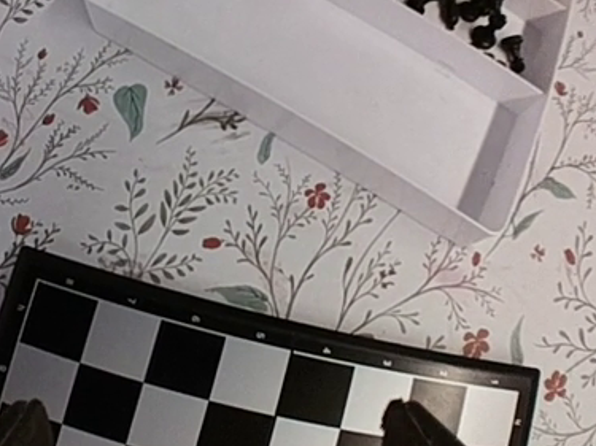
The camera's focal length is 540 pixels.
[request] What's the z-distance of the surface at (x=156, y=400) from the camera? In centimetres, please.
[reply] 23.8 cm
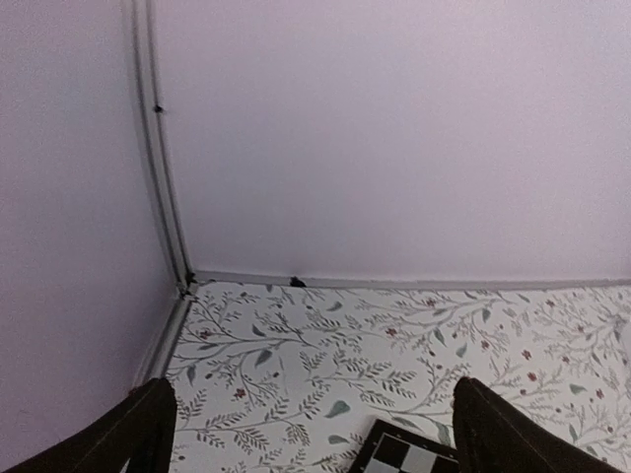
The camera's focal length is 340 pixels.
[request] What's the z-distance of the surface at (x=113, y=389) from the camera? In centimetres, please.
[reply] 34.0 cm
